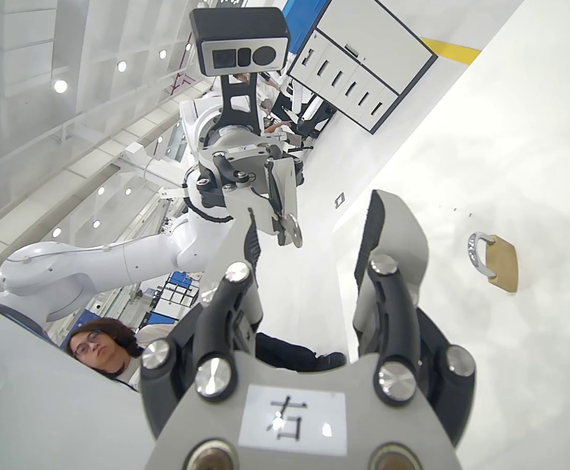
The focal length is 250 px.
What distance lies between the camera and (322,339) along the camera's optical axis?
1.620 metres

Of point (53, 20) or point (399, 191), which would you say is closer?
point (399, 191)

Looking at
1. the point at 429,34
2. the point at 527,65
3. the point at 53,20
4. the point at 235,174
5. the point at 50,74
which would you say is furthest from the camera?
the point at 50,74

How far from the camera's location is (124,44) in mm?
3861

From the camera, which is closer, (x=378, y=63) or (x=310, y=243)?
(x=378, y=63)

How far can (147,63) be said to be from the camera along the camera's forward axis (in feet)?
15.230

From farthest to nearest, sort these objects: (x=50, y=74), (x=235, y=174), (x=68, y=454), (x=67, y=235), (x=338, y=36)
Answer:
1. (x=67, y=235)
2. (x=50, y=74)
3. (x=338, y=36)
4. (x=68, y=454)
5. (x=235, y=174)

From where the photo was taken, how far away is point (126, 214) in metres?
5.075

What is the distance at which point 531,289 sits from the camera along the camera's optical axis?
0.640 feet

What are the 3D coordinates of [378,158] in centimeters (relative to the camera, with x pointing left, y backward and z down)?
(-76.5, -189.5, -61.1)

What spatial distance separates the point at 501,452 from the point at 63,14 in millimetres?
4774

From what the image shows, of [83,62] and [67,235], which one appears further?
[67,235]

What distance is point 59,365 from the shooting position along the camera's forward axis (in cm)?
36.2

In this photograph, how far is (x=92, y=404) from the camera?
357 mm

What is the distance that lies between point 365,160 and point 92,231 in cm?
512.6

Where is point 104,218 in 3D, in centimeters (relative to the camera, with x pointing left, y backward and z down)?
(355.9, -487.5, -31.3)

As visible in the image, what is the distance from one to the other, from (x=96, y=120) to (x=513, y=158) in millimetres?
5821

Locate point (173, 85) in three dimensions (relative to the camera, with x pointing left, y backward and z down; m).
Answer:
(2.667, -5.624, -3.590)

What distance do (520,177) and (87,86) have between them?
17.653ft

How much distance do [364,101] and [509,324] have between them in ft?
7.136

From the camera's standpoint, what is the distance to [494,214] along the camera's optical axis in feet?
0.809

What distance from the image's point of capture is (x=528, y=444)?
16.1 cm

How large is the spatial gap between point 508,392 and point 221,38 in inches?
13.49
